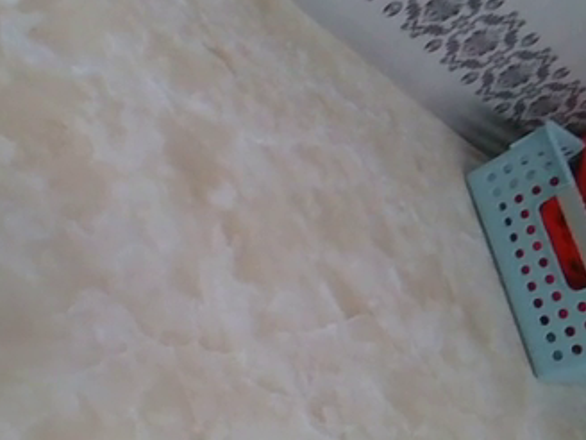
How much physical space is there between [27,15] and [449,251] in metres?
0.371

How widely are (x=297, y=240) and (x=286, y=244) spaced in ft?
0.039

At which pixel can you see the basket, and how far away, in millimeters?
[522, 228], 615 millimeters

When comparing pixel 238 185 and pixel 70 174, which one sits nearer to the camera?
pixel 70 174

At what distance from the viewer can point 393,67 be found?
2.071 feet

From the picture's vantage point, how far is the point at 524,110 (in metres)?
0.713

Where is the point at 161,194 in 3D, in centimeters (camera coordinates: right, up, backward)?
(-6.4, 1.3, -33.9)

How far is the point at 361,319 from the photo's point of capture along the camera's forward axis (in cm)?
42.9

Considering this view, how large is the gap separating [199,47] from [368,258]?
17.1cm

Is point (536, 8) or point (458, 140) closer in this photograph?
point (536, 8)

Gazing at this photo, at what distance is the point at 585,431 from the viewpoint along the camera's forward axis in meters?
0.625

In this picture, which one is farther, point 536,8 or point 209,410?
point 536,8

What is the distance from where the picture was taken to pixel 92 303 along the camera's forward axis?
0.276m

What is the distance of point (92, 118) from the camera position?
0.323 metres

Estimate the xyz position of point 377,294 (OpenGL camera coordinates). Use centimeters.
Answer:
(5.3, -4.7, -45.7)

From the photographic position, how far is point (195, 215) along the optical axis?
35.1cm

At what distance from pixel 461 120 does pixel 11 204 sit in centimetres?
51.9

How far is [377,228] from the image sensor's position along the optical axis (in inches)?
19.58
